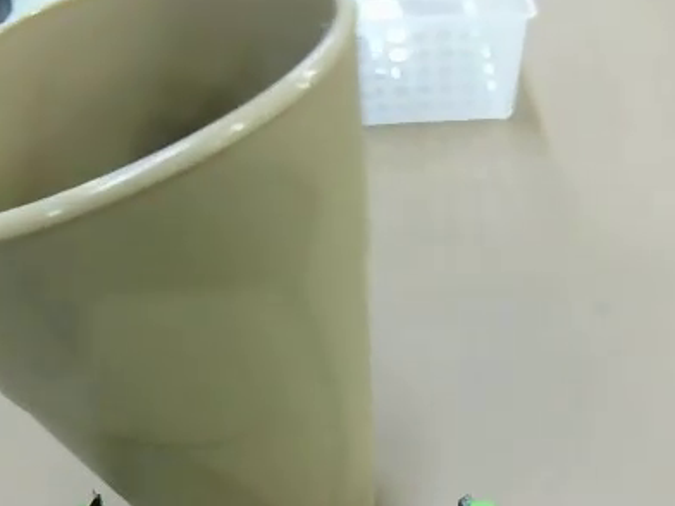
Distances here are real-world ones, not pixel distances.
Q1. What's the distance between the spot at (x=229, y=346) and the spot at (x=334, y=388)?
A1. Approx. 3.1cm.

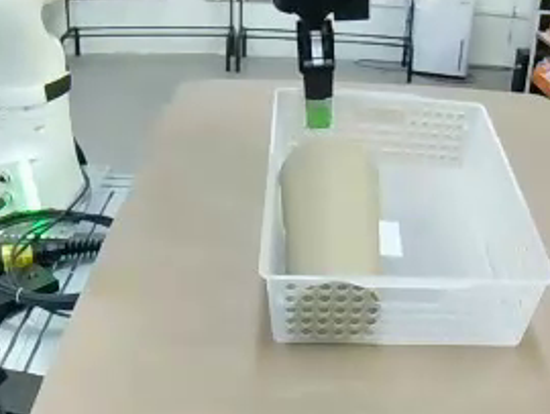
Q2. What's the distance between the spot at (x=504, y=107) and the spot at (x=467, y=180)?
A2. Approx. 36.7cm.

